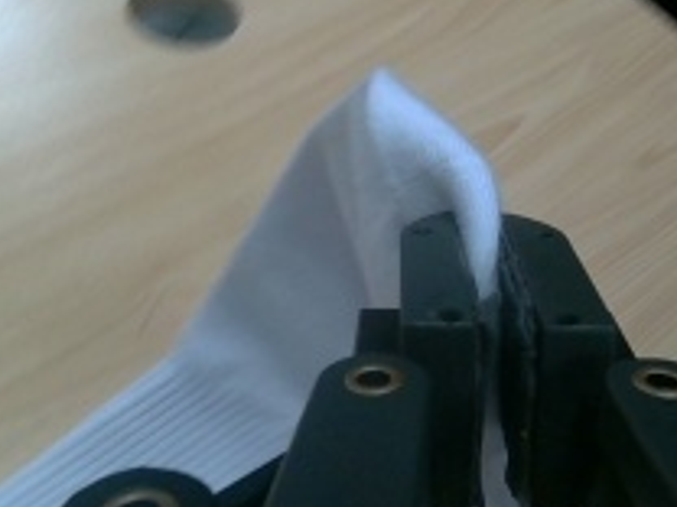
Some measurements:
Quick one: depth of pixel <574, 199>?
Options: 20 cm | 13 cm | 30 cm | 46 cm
30 cm
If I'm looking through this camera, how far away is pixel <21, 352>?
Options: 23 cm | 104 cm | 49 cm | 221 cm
23 cm
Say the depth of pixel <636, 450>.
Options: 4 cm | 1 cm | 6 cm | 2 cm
6 cm
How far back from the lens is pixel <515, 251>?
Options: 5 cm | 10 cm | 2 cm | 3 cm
10 cm
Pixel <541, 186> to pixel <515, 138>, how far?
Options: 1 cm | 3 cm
3 cm
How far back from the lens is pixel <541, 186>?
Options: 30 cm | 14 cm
30 cm
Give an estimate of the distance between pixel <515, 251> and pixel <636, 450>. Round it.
4 cm.
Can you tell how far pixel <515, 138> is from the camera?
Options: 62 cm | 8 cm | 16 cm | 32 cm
32 cm
